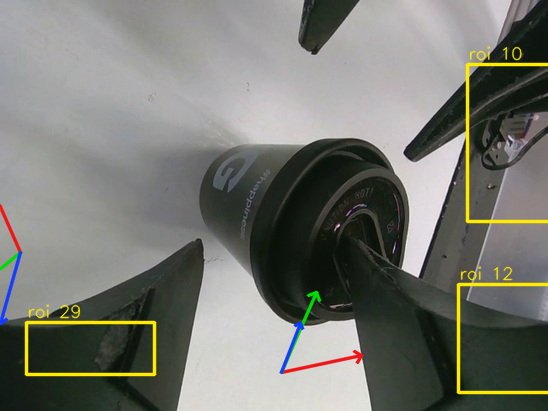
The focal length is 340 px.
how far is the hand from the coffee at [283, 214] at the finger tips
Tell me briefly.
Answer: Something like 1.0 inches.
